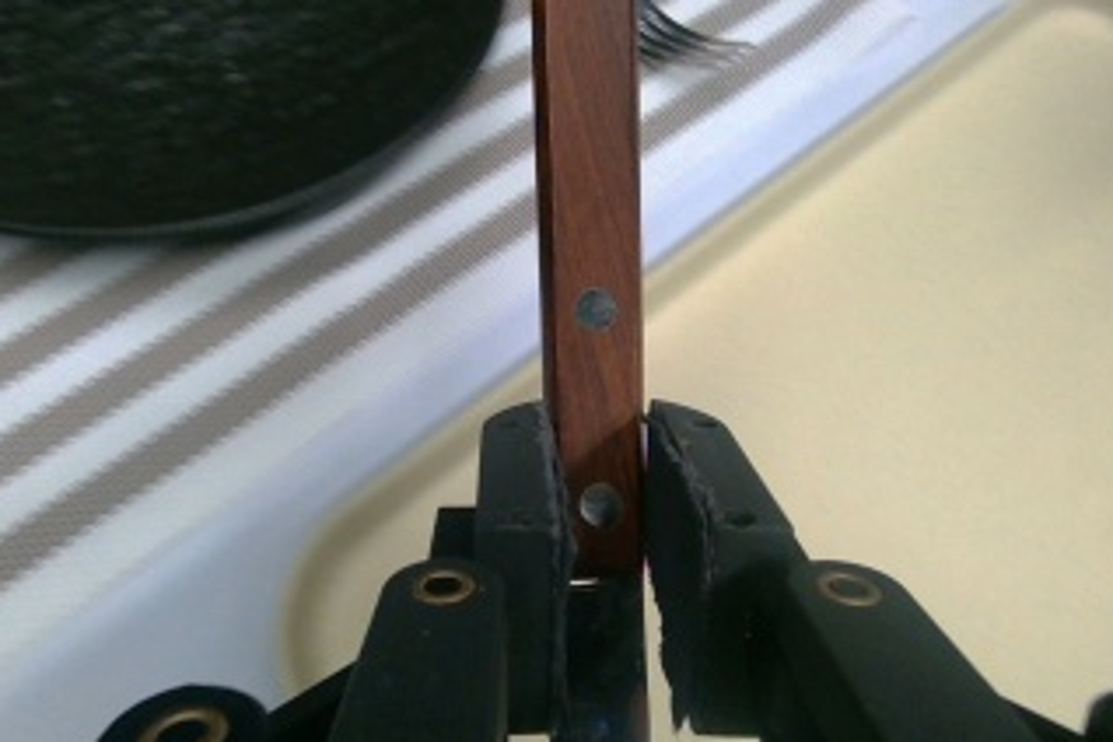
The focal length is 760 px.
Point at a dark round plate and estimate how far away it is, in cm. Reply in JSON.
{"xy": [120, 117], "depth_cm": 21.0}
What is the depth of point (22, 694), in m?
0.16
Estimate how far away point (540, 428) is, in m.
0.10
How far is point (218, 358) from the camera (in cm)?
19.6
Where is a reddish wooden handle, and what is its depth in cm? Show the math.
Location: (586, 78)
Edges: (543, 289), (637, 286)
Size in the image = √((637 - 543)² + (289 - 286)²) = 94 px
Actual size ≈ 1.2 cm
Depth = focal length · actual size / size in the image = 760 · 1.2 / 94 = 9.7 cm
